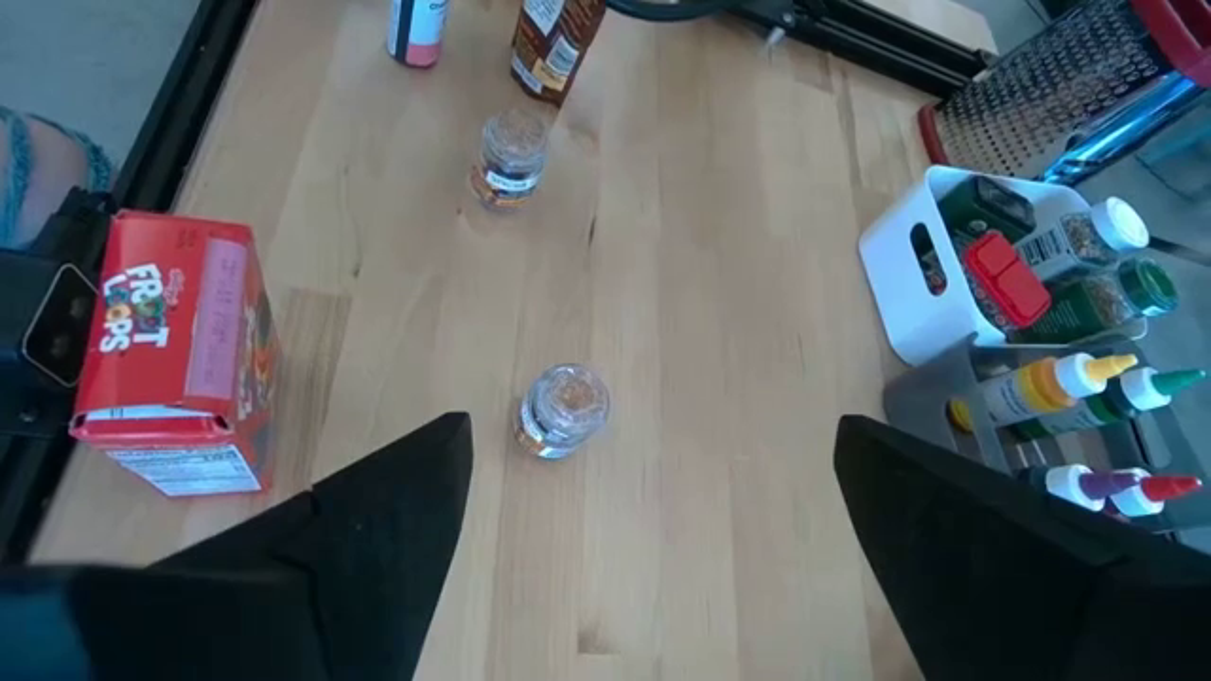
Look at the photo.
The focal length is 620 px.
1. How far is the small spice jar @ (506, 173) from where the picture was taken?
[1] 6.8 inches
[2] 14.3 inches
[2]
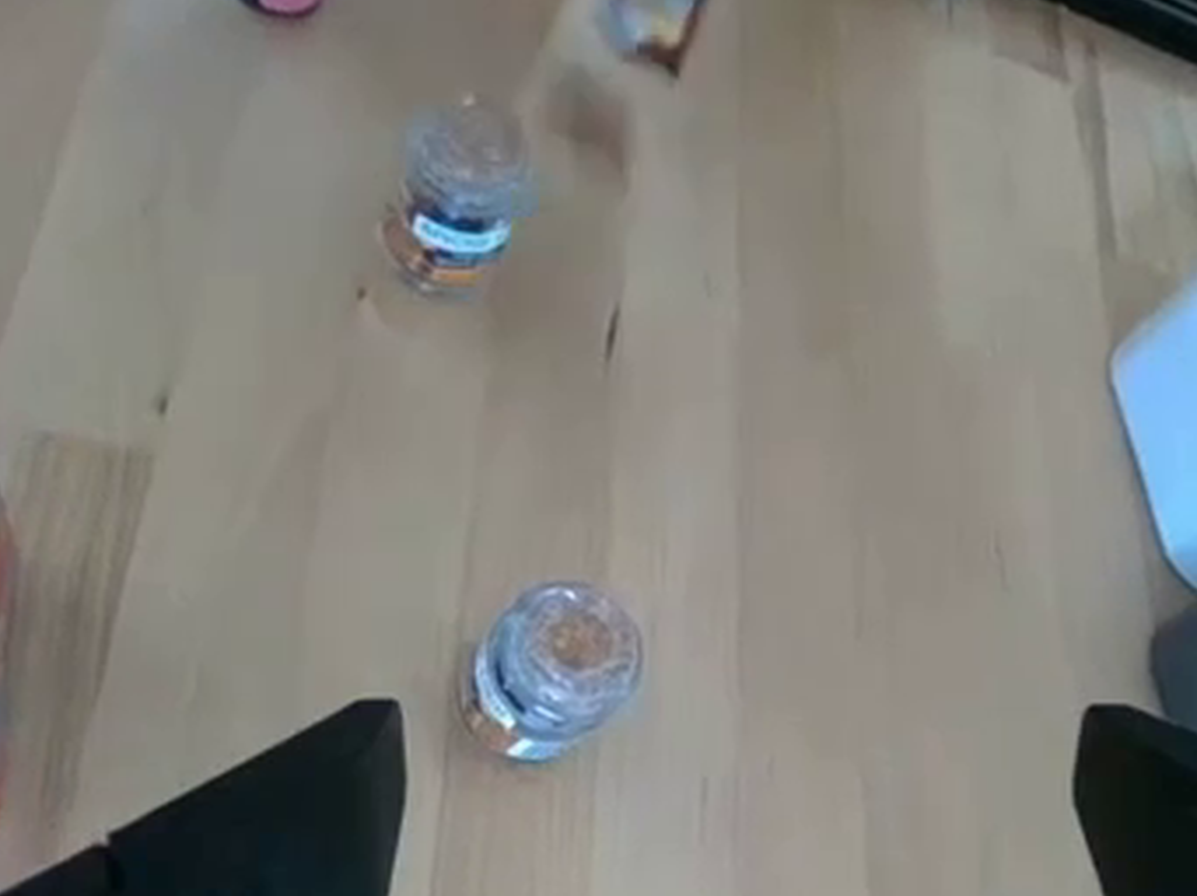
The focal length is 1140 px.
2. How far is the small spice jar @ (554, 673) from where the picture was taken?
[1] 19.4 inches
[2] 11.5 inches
[2]
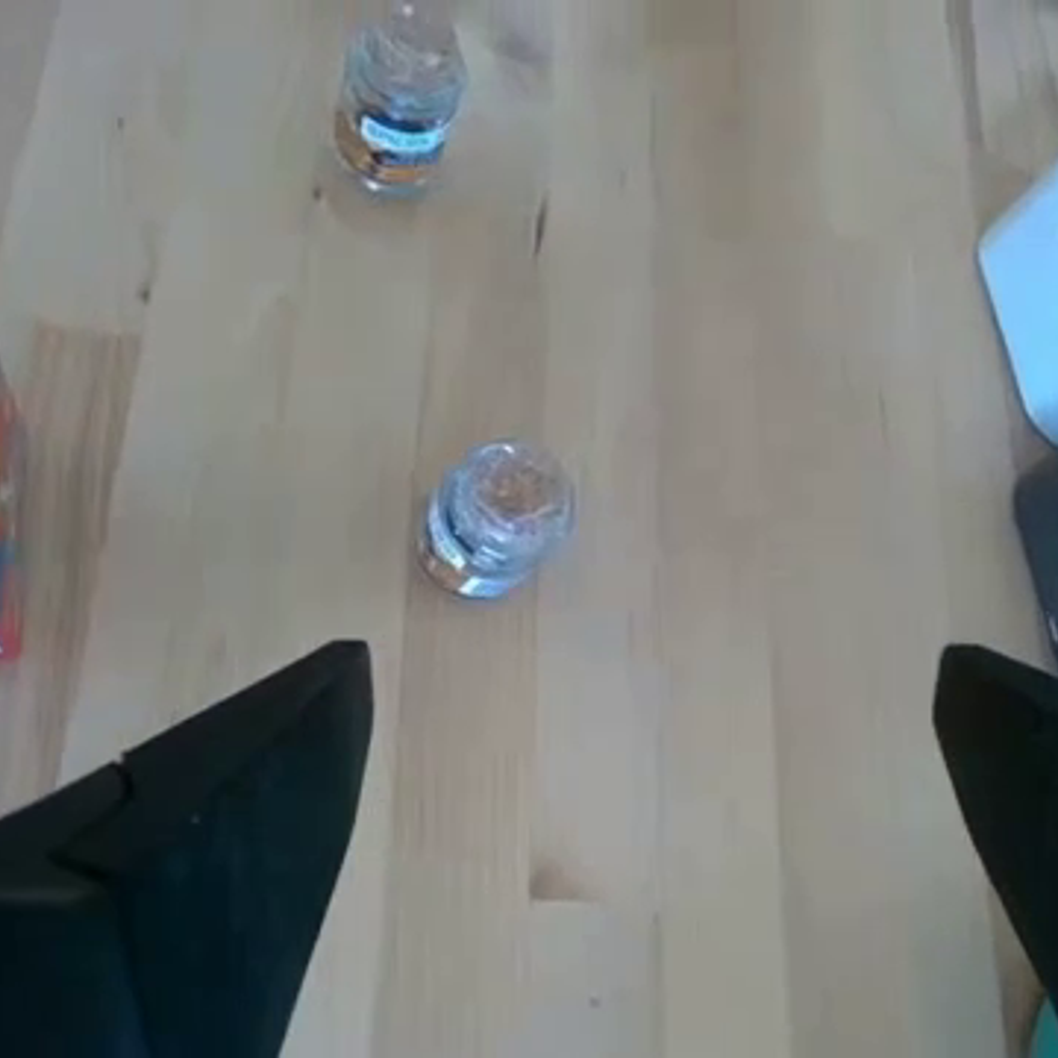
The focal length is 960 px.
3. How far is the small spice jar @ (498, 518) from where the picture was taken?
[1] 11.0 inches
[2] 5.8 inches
[1]
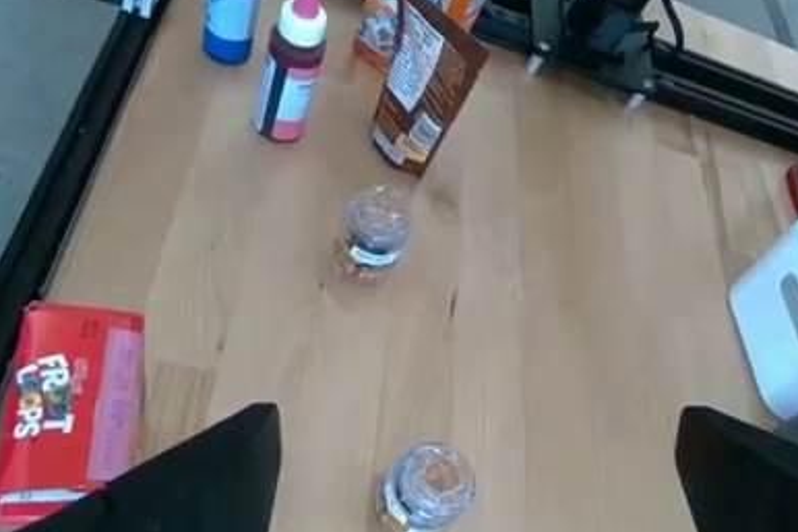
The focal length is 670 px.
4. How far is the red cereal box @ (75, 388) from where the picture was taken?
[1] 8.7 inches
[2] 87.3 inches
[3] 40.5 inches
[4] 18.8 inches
[1]
